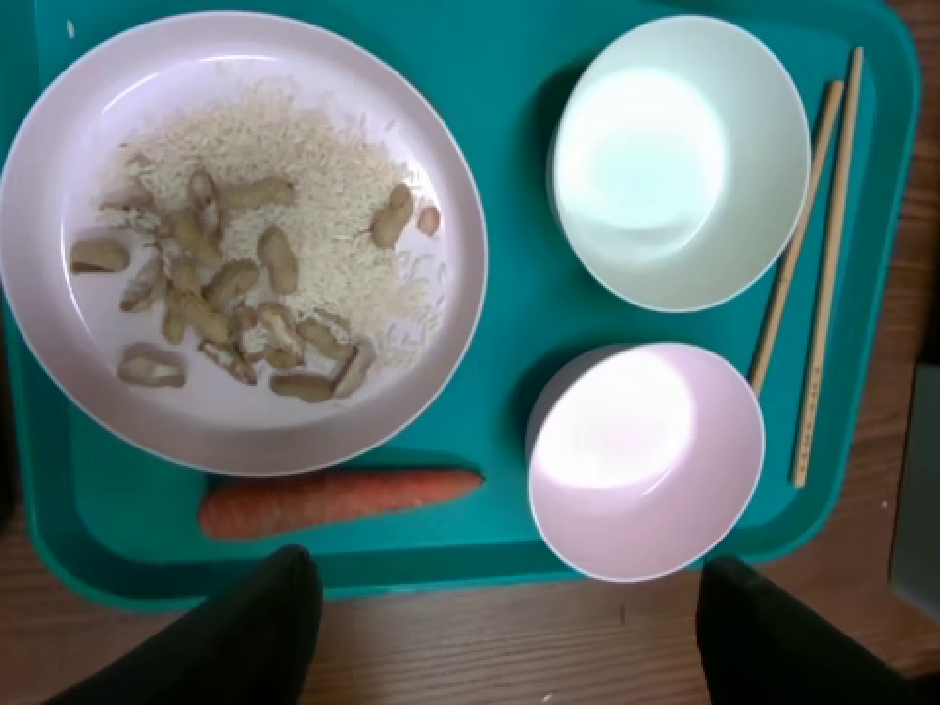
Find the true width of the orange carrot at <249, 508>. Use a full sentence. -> The orange carrot at <249, 508> is roughly 2.2 centimetres across.
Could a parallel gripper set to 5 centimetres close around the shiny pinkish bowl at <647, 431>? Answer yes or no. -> No
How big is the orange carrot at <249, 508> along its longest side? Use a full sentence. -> The overall length of the orange carrot at <249, 508> works out to 12.7 centimetres.
